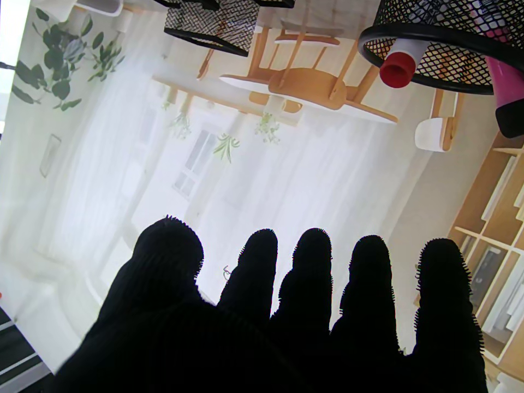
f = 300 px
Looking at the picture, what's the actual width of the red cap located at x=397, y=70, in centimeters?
Roughly 1.4 centimeters
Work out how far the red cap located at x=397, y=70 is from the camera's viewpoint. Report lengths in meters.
Roughly 0.129 meters
